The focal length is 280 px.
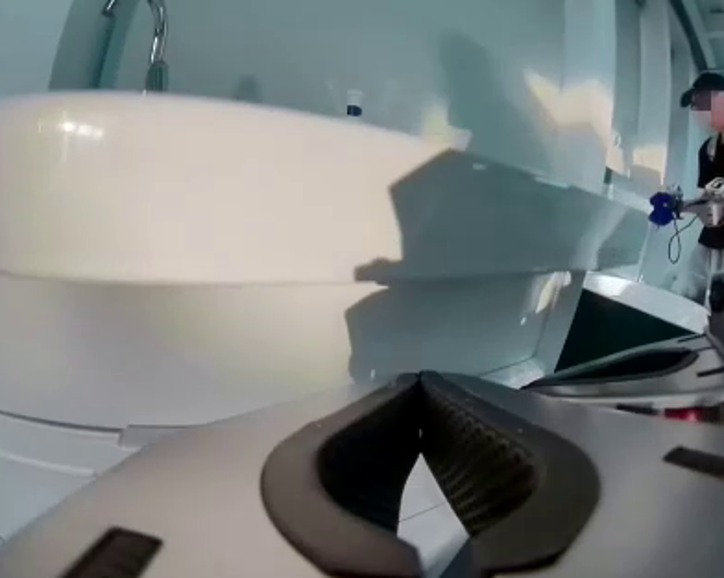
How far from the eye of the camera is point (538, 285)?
0.562 feet

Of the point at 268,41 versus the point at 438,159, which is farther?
the point at 268,41

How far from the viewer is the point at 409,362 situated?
0.16 m

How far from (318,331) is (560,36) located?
1.46 meters

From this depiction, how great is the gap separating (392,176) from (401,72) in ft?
2.52

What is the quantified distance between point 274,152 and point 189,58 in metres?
0.72

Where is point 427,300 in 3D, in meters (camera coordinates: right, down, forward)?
(0.035, 0.006, 0.146)

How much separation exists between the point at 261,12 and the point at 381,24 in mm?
311

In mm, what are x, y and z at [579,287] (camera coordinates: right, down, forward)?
(190, 4, 201)

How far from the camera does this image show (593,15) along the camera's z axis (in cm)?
55.2

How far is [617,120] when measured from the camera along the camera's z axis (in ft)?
3.14

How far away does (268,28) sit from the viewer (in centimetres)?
48.7

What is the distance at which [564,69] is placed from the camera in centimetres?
74.5

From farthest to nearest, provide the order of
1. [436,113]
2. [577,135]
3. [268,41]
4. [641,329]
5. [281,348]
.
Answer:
[577,135] → [436,113] → [268,41] → [641,329] → [281,348]

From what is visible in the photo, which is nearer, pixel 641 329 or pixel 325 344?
pixel 325 344

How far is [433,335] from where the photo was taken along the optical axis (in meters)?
0.15

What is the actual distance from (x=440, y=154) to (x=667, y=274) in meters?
2.97

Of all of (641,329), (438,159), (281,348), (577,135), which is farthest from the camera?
(577,135)

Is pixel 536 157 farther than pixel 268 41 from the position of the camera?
Yes

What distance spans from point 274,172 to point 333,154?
0.02 metres

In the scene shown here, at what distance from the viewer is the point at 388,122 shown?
0.66 metres

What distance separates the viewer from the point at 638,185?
1151 mm

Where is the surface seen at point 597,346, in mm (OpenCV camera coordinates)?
(316, 92, 300)
